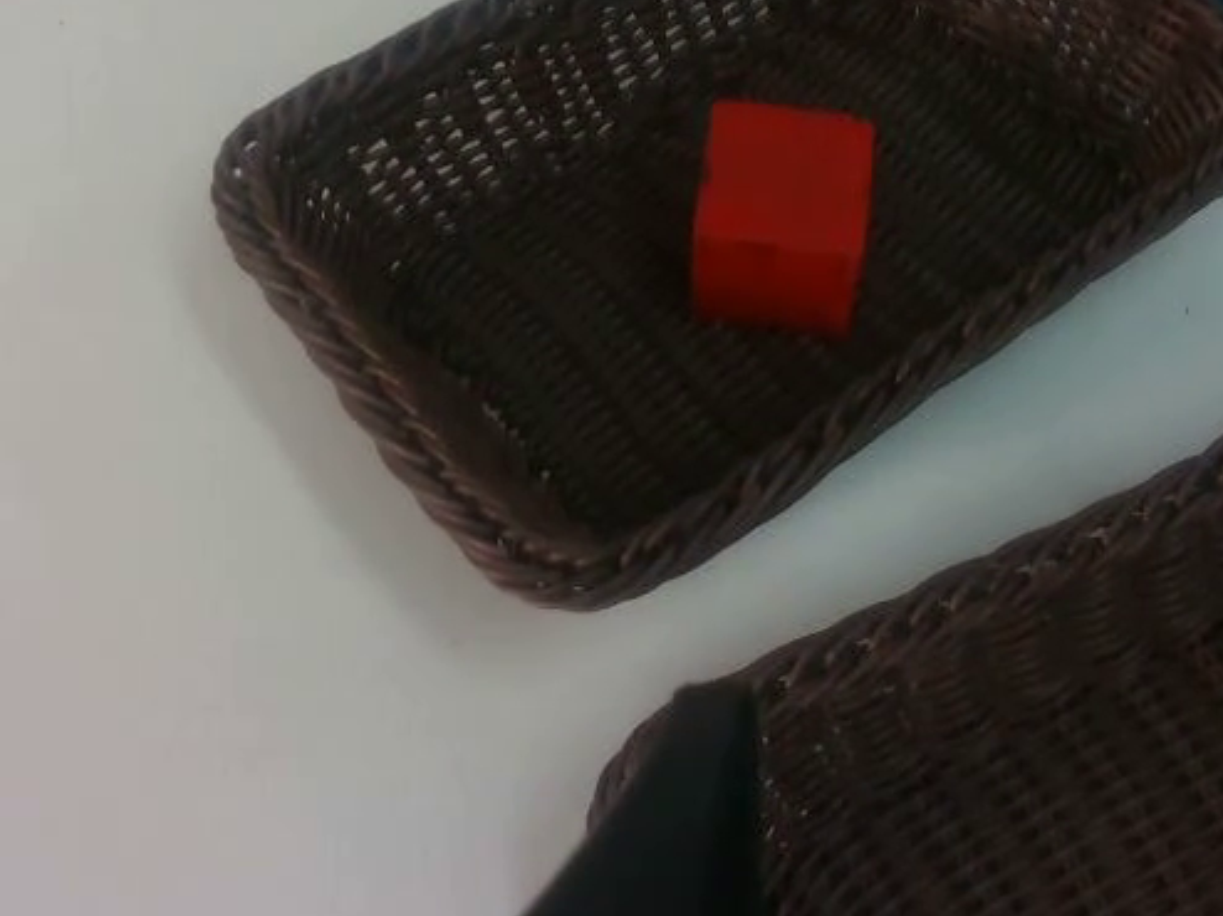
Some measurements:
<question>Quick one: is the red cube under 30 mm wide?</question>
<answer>No</answer>
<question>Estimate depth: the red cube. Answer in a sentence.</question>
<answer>Relative to the camera, the red cube sits at a depth of 442 mm.</answer>
